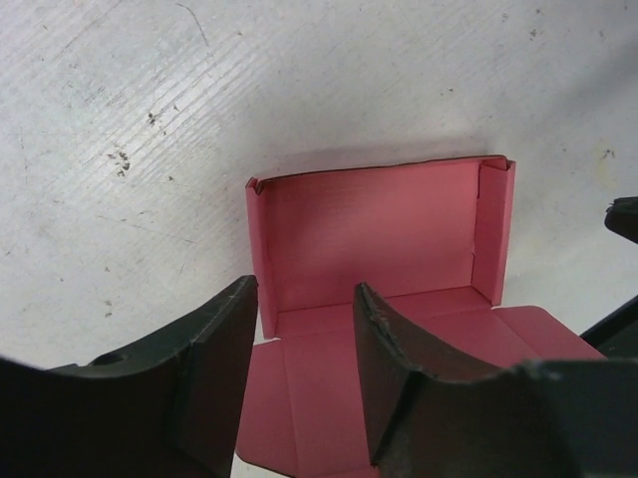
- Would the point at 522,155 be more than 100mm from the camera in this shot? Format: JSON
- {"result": true}
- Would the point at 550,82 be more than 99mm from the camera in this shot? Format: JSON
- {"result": true}
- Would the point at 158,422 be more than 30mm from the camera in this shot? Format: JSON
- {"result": true}
